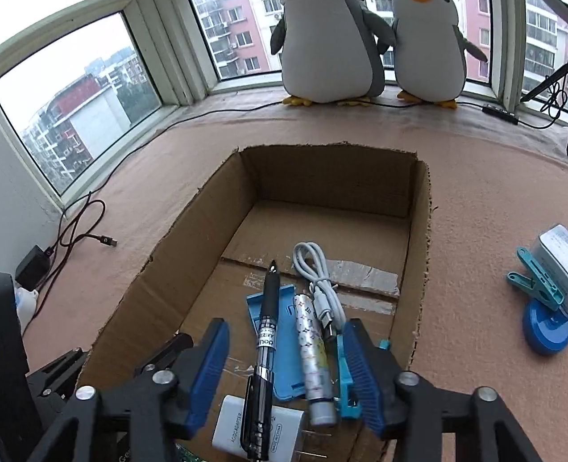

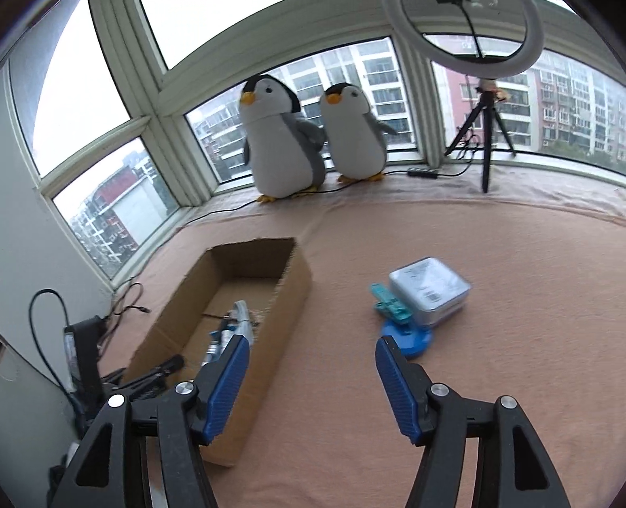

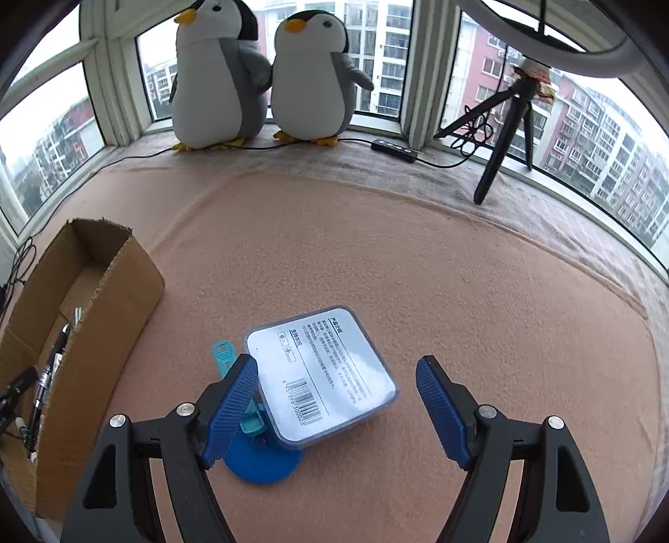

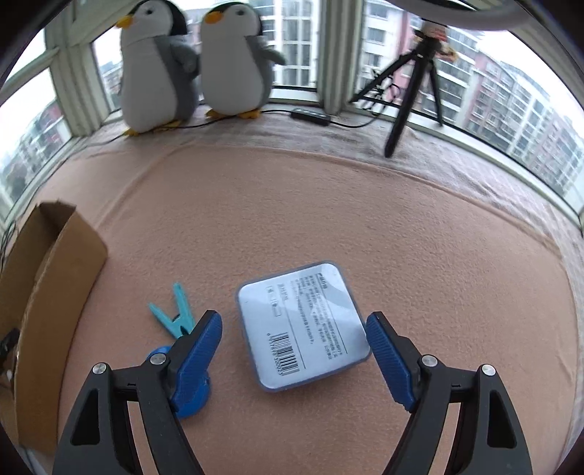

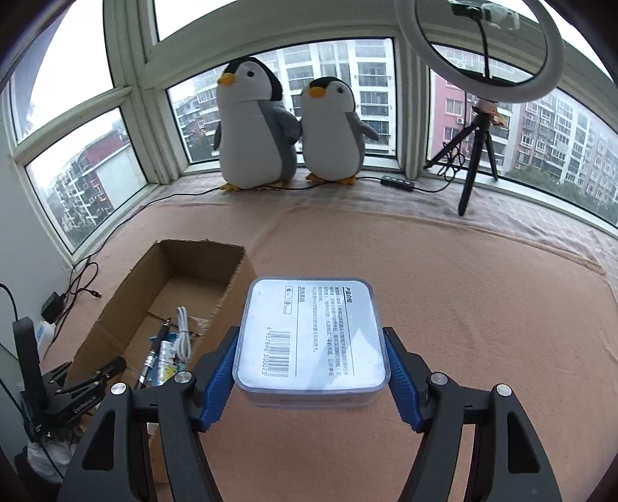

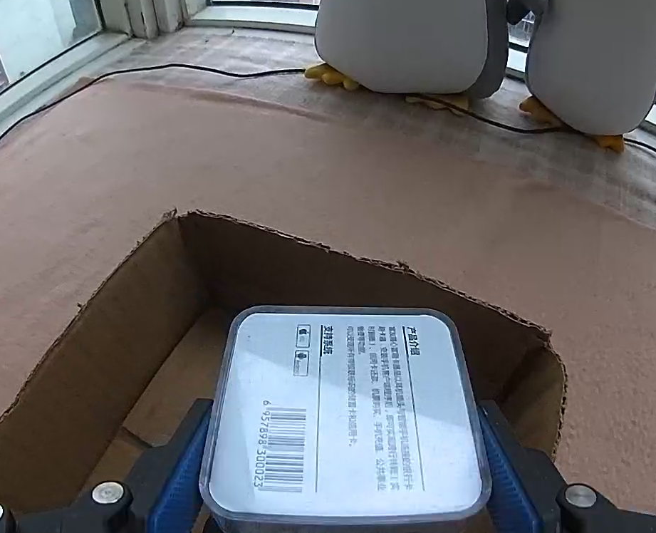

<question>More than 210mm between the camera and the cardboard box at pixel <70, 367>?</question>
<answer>no</answer>
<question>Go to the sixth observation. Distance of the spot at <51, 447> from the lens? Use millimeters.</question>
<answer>143mm</answer>
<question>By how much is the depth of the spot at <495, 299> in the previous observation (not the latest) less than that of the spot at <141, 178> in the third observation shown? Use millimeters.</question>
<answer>82mm</answer>
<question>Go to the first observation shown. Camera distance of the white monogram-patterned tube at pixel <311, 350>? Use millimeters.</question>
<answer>149mm</answer>
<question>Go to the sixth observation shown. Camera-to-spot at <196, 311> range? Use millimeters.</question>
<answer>214mm</answer>
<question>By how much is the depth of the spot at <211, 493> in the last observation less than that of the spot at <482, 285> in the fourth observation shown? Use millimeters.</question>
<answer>76mm</answer>
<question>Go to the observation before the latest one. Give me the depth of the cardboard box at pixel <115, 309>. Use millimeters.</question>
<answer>228mm</answer>
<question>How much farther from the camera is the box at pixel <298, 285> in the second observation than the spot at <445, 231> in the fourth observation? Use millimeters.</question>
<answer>91mm</answer>
